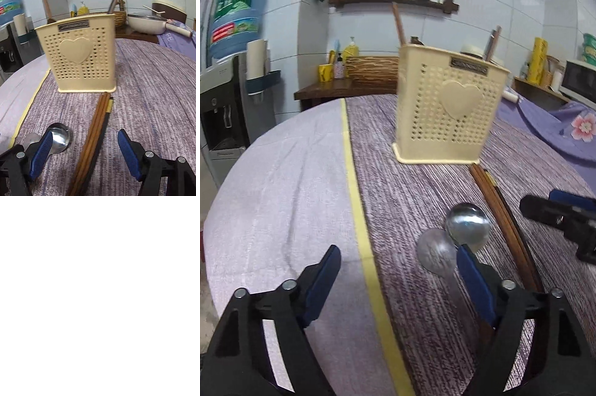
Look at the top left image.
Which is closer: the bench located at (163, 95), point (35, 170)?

point (35, 170)

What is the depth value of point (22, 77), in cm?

35.9

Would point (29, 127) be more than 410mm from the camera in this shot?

No

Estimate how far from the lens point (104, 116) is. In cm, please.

20.0

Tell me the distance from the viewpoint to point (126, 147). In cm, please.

9.2

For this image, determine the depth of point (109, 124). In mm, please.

192

